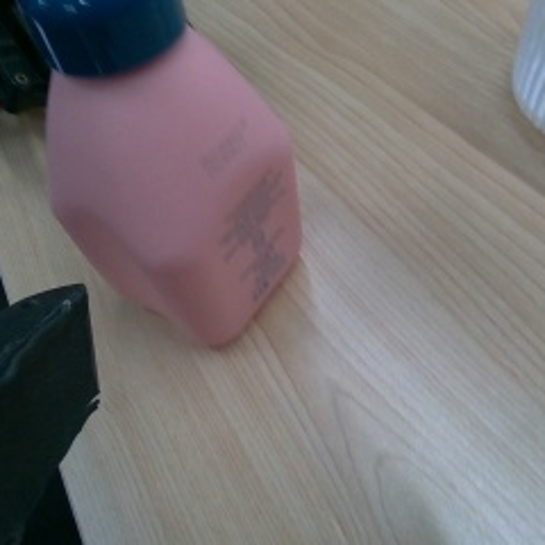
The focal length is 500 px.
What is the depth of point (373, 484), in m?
0.164
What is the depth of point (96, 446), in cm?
18.2
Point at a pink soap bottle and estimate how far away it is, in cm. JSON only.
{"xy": [171, 144], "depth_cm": 13.0}
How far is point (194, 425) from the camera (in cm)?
18.3
